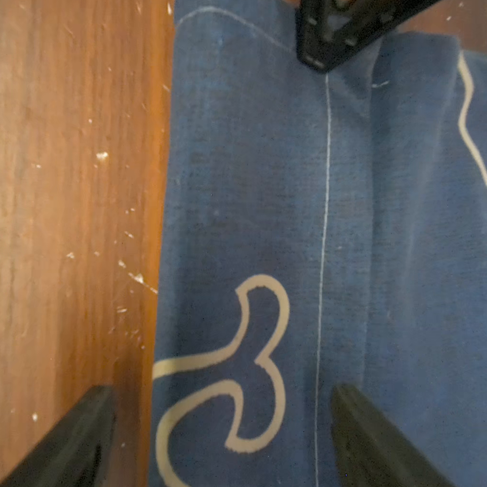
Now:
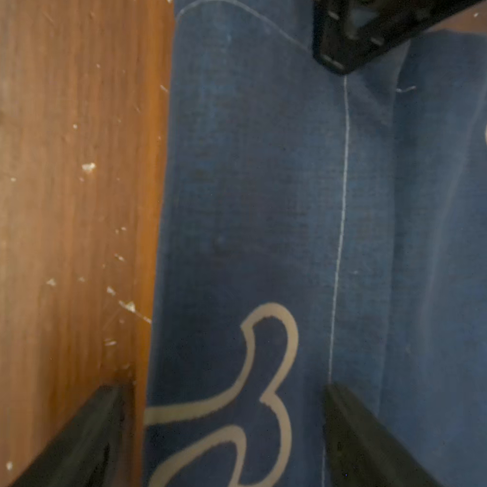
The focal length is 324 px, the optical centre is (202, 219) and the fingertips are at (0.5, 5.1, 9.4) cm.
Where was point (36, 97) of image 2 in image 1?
[57, 96]
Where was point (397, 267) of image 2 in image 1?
[376, 242]
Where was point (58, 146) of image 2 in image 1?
[76, 138]
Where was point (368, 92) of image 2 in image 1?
[347, 88]
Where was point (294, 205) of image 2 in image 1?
[283, 188]
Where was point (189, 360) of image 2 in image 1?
[191, 318]
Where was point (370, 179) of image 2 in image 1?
[350, 164]
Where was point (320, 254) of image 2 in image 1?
[307, 231]
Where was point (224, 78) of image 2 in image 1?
[217, 75]
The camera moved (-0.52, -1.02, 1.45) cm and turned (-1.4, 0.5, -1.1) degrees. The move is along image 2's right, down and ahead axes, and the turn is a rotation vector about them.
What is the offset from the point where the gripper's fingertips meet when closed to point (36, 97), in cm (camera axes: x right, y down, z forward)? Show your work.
Same point in image 1: (57, 96)
Lens distortion: small, but non-square pixels can throw off triangulation
Depth by eye ≈ 9.4 cm
Right of the camera ≈ -4.8 cm
Down from the camera ≈ -3.3 cm
Offset = (right, down, depth) − fingertips = (-4.8, -3.3, 9.4) − (0.5, 5.1, 9.4) = (-5.3, -8.4, 0.0) cm
Between the fingers? no
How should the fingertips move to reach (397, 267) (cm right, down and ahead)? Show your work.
Same point in image 1: (376, 242)
Lens distortion: small
With the camera's turn undone = (376, 242) rotated by (1.4, -0.5, 1.1) degrees = (372, 237)
Parallax in y = 237 − 267 = -30 px
Pixels from centre = 237 − 219 = 18 px
Depth = (focal length × move down − pixels from centre × move ahead) / parallax = (324 × (-1.02) − 18 × 1.45) / (-30) = (-330.48 − 26.1) / (-30) = -356.58 / (-30) = 11.9 cm
Right of the camera ≈ 7.2 cm
Down from the camera ≈ 1.6 cm
Offset = (right, down, depth) − fingertips = (7.2, 1.6, 11.9) − (0.5, 5.1, 9.4) = (6.7, -3.5, 2.5) cm
Between the fingers? no
